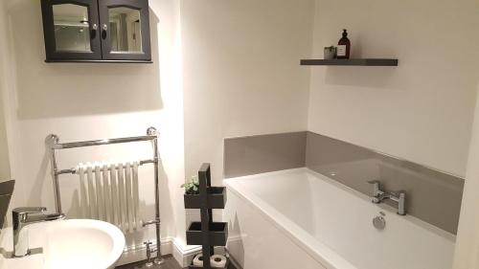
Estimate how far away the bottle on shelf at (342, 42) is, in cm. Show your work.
Opposite edges: (345, 28), (342, 58)
Actual size ≈ 19.0 cm
Apparent size = √((345 − 342)² + (58 − 28)²) = 30 px
Focal length ≈ 350 px
Distance = focal length × actual size / apparent size = 350 × 19.0 / 30 = 221.7 cm
